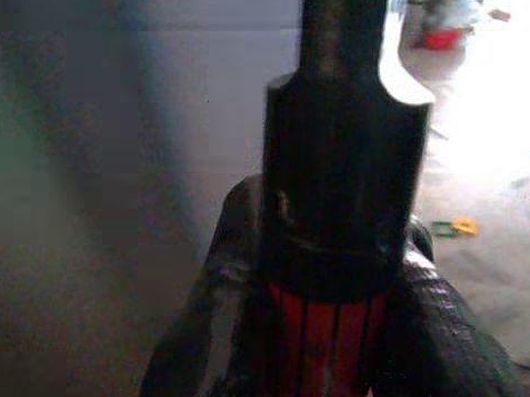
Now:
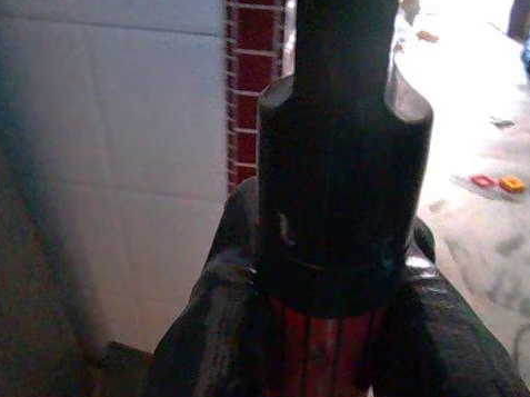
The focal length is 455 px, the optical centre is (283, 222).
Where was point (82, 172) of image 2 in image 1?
[211, 154]
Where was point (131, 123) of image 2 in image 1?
[256, 109]
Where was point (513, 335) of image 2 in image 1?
out of view
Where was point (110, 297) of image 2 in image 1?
hidden
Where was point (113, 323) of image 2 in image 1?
hidden
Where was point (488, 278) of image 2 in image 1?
out of view
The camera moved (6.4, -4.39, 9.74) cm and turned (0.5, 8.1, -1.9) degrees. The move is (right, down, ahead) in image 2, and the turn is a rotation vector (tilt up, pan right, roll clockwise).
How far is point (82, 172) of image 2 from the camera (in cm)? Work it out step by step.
In image 1: (211, 154)
Lens distortion: small
Without the rotation = (211, 154) rotated by (-0.5, -8.1, 1.9) degrees = (146, 152)
Disparity in x = 146 - 82 = 64 px
Pixels from centre = 146 - 283 = -137 px
Depth = (focal length · move right - pixels from centre · move ahead) / disparity = (455 · 6.4 - (-137) · 9.74) / 64 = (2912 - (-1334.38)) / 64 = 4246.38 / 64 = 66.3 cm
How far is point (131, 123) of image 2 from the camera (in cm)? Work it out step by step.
In image 1: (256, 109)
Lens distortion: small
Without the rotation = (256, 109) rotated by (-0.5, -8.1, 1.9) degrees = (194, 109)
Disparity in x = 194 - 131 = 63 px
Pixels from centre = 194 - 283 = -89 px
Depth = (focal length · move right - pixels from centre · move ahead) / disparity = (455 · 6.4 - (-89) · 9.74) / 63 = (2912 - (-866.86)) / 63 = 3778.86 / 63 = 60.0 cm
